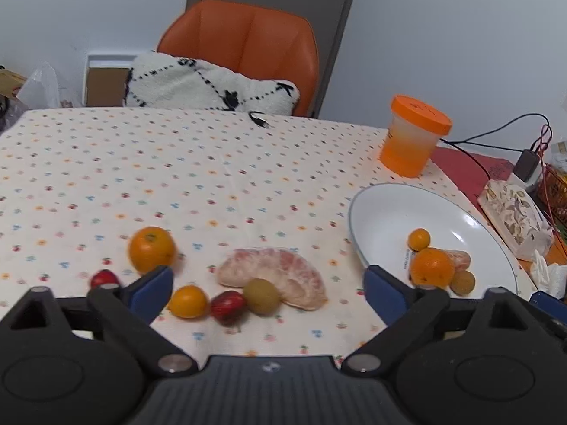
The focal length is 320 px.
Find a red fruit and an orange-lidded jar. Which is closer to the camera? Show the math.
Red fruit: at (228, 307), depth ≈ 20.8 cm
Orange-lidded jar: at (415, 129), depth ≈ 43.0 cm
Depths: 20.8 < 43.0
Closer: red fruit
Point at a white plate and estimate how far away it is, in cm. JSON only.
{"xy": [386, 211], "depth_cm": 34.6}
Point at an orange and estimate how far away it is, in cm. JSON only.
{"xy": [151, 246], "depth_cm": 22.2}
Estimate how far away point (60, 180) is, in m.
0.29
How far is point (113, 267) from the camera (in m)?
0.23
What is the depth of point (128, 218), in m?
0.28
